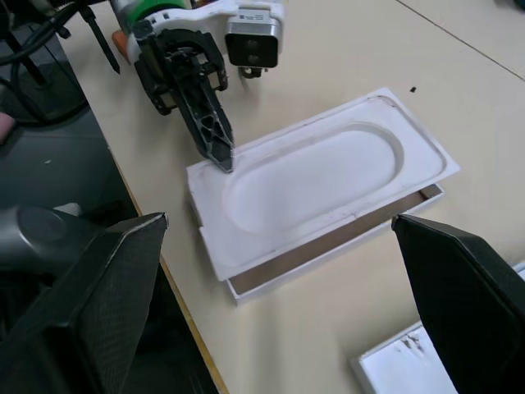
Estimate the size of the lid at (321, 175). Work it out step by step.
Actual size ≈ 17.5 cm
Edges: (203, 225), (427, 132)
Size in the image = √((427 - 203)² + (225 - 132)²) = 243 px
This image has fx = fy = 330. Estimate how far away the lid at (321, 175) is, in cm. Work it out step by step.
Distance from the camera = focal length · actual size / size in the image = 330 · 17.5 / 243 = 23.8 cm
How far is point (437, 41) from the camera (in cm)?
35.8
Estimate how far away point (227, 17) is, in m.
0.233
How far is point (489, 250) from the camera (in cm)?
6.9
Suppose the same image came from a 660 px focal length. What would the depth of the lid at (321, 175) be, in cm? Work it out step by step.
Distance from the camera = focal length · actual size / size in the image = 660 · 17.5 / 243 = 47.5 cm
